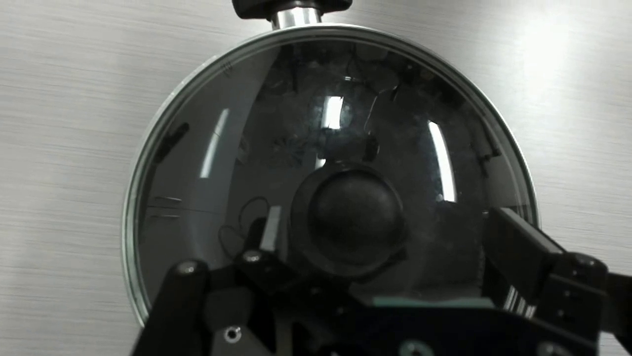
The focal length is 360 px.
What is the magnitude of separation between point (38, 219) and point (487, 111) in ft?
1.152

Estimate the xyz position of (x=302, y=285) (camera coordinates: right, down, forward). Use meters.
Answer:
(-0.004, 0.028, 0.095)

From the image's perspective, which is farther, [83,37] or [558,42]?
[558,42]

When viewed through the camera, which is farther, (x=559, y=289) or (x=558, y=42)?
(x=558, y=42)

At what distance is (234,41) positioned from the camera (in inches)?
13.08

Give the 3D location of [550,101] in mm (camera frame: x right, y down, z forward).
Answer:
(236, -79, 367)

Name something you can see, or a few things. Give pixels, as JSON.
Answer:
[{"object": "black knob", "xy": [355, 218]}]

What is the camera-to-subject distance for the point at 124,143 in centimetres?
31.4

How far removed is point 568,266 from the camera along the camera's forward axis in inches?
4.42

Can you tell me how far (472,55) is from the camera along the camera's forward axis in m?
0.362

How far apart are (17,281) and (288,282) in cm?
31.2

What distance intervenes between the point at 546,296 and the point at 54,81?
1.243 ft

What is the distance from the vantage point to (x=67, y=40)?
1.044 feet

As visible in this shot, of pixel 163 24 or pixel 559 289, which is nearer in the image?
pixel 559 289

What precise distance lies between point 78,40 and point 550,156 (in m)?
0.455

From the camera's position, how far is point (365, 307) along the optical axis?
87mm

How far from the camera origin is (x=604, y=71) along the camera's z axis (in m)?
0.379

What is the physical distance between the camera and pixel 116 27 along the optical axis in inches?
12.75
